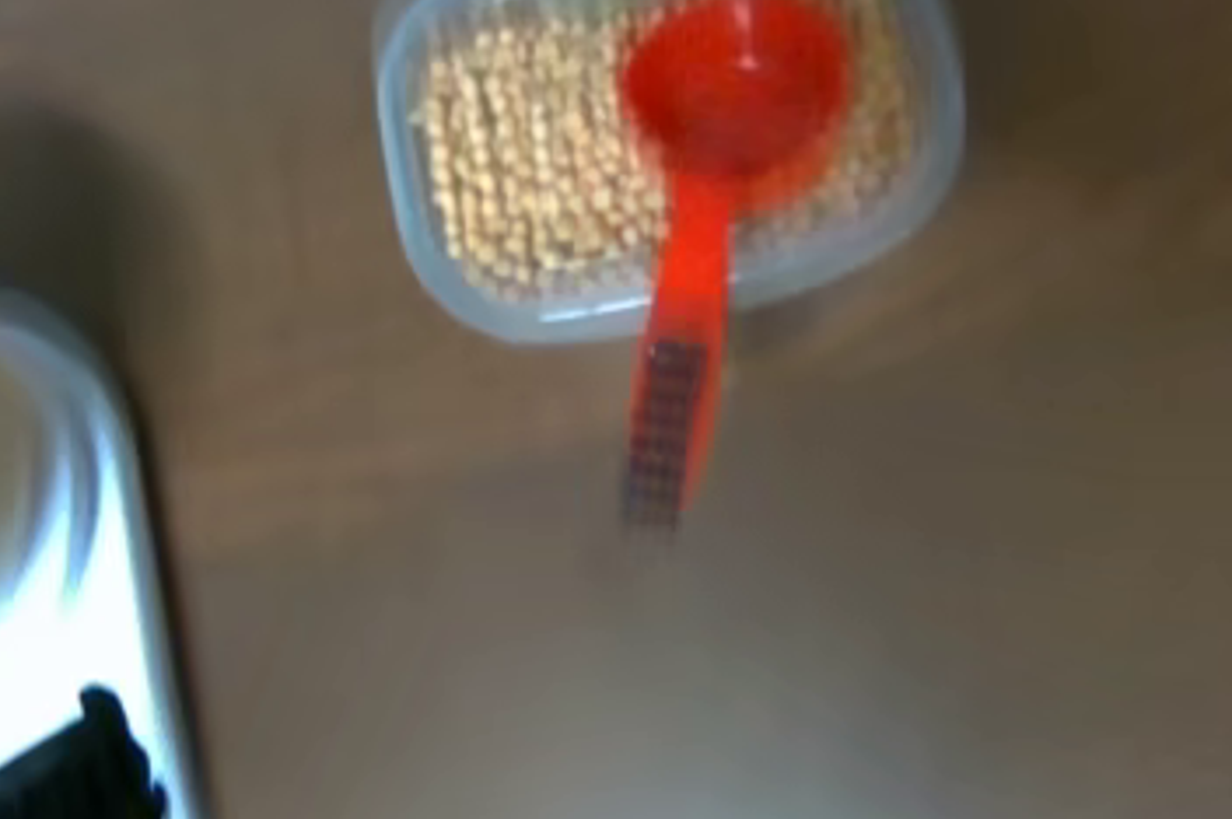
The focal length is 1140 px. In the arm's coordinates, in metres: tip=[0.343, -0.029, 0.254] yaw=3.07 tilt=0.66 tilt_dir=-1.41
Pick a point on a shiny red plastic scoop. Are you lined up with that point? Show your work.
Shiny red plastic scoop: at (736, 71)
Where the gripper would land if it went straight down: (833, 646)
Gap right in the picture ~ -0.022 m
Gap up in the picture ~ 0.167 m
Picture right, in the arm's axes = (cos(yaw), sin(yaw)) = (cos(3.07), sin(3.07)) = (-0.997, 0.072)
Picture up, in the arm's axes = (-sin(yaw), cos(yaw)) = (-0.072, -0.997)
Move = gap right * picture right + gap up * picture up = -0.022 * (-0.997, 0.072) + 0.167 * (-0.072, -0.997) = (0.010, -0.168) m
Target = tip + move = (0.343, -0.029) + (0.010, -0.168) = (0.353, -0.197) m
Distance to move = sqrt(0.010**2 + (-0.168)**2) = 0.168 m
Lined up (within 0.02 m)? 0.168 >= 0.02, so no
